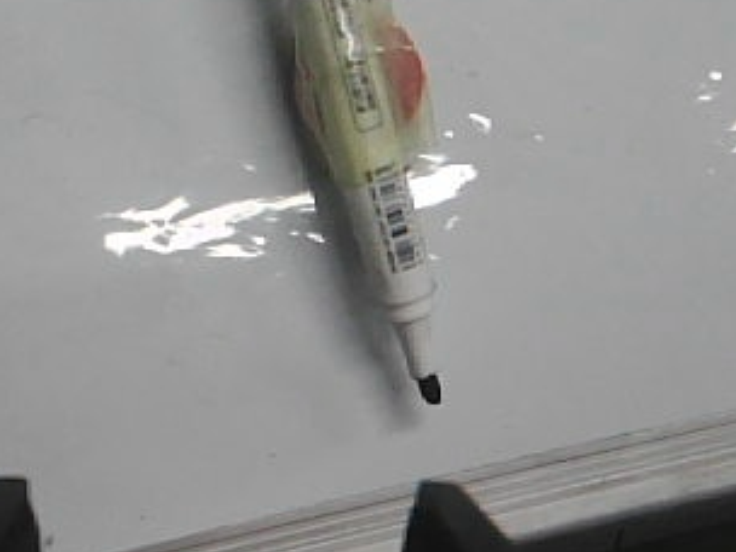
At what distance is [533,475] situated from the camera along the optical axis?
0.982 feet

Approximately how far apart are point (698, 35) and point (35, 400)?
0.593 feet

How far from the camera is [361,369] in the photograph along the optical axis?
0.943 ft

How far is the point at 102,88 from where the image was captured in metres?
0.265

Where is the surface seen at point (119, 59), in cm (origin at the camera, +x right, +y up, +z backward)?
(-5.6, 4.9, -26.5)

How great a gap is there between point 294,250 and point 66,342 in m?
0.057

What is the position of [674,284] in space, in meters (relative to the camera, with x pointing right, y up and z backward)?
(0.074, -0.002, -0.305)

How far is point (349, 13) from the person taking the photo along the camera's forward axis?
0.252 meters

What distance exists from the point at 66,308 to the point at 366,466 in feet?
0.266

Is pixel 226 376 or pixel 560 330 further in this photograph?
pixel 560 330

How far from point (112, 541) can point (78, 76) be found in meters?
0.108

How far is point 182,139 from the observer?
27.1cm

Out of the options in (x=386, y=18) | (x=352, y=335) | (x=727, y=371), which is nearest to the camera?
(x=386, y=18)

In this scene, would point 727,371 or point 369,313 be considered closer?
point 369,313

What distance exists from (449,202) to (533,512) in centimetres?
7.7

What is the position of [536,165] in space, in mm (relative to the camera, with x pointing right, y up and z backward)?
(40, 27, -293)

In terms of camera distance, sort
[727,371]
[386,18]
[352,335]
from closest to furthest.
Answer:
1. [386,18]
2. [352,335]
3. [727,371]

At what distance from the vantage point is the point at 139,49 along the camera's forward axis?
10.48 inches

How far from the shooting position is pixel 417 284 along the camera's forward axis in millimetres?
267

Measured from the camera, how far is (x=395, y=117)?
262mm

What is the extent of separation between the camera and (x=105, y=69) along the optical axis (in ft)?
0.869

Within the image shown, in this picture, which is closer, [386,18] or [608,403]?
[386,18]

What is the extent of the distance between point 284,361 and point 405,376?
0.098 ft
